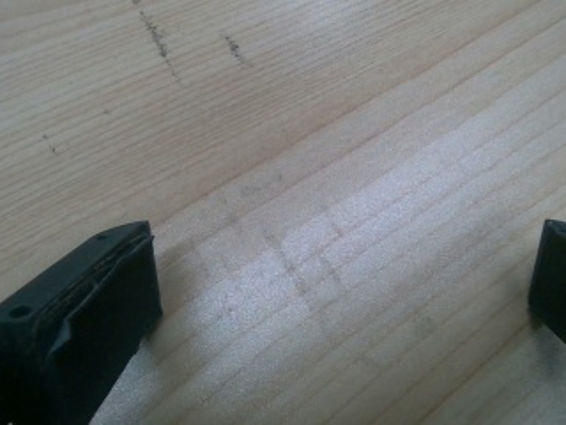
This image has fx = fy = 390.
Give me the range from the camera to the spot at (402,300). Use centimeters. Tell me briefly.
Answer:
The spot at (402,300) is at a depth of 9.7 centimeters.
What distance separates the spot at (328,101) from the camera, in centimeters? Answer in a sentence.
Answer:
From the viewpoint of this photo, the spot at (328,101) is 11.9 centimeters away.
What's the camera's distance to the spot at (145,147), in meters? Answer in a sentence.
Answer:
Along the camera's viewing axis, the spot at (145,147) is 0.117 meters out.
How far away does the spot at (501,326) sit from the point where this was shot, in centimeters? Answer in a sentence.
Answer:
From where the picture was taken, the spot at (501,326) is about 9.3 centimeters away.
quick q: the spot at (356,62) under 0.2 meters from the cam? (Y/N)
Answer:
Y
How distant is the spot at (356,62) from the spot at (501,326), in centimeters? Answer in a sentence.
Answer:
In the real scene, the spot at (501,326) and the spot at (356,62) are separated by 8.9 centimeters, point to point.
